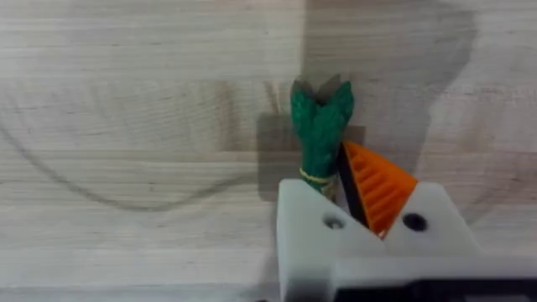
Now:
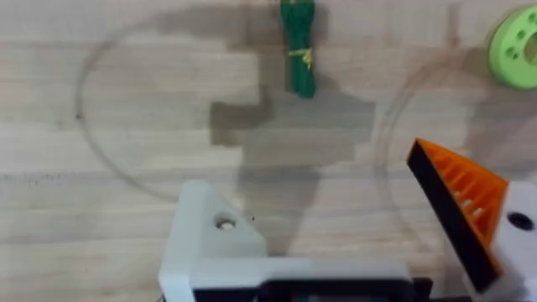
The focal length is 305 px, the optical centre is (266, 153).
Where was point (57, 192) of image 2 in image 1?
out of view
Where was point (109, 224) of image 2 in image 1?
out of view
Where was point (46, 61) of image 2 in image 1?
out of view
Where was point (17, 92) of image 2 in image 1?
out of view
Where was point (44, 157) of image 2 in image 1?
out of view
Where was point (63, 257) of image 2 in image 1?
out of view
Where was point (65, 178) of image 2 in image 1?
out of view
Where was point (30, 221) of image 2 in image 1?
out of view
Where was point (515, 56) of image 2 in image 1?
out of view
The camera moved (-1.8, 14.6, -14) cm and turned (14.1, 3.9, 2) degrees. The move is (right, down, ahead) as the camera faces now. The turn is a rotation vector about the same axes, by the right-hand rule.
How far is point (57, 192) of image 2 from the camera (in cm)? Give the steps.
In image 1: out of view, so can't triangulate
Depth ≈ 34.1 cm
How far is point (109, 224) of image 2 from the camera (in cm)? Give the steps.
In image 1: out of view, so can't triangulate
Depth ≈ 35.5 cm
